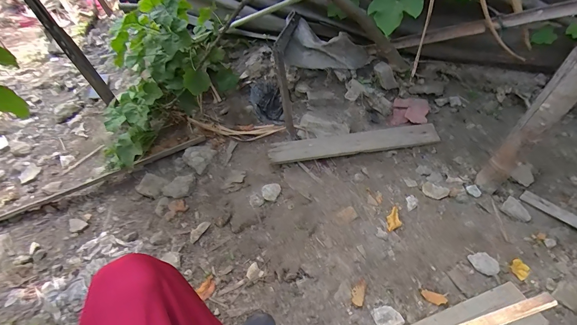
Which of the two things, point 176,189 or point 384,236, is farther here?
point 176,189

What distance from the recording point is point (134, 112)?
103.6 cm

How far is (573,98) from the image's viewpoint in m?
0.667

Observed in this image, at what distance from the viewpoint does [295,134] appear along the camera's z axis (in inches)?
45.11

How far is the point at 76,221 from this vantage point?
1.128 metres

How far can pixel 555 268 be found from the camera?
76.9 cm

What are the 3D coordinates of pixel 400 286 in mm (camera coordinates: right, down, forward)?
(301, 332, 828)

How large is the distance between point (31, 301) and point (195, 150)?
0.670m

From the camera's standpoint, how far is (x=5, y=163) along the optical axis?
1433 mm

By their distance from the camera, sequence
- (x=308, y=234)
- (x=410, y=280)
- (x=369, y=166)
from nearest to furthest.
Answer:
(x=410, y=280)
(x=308, y=234)
(x=369, y=166)

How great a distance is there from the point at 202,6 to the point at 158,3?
33.0 centimetres

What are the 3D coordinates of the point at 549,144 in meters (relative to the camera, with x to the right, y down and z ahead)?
(0.819, -0.055, 0.969)

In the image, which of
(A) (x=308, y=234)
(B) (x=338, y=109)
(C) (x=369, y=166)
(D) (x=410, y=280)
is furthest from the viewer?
(B) (x=338, y=109)

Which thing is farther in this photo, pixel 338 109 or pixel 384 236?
pixel 338 109

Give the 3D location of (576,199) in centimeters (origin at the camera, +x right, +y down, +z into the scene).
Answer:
(80.7, 10.2, 86.5)

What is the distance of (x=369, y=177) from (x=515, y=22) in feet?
1.872

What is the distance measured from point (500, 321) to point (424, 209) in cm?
60.8

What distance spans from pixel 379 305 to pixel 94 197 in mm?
1077

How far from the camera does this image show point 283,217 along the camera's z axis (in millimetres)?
990

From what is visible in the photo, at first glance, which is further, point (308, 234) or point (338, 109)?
point (338, 109)

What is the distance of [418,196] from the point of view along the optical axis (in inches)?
37.55

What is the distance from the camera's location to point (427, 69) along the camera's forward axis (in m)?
1.170

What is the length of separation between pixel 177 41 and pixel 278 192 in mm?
605
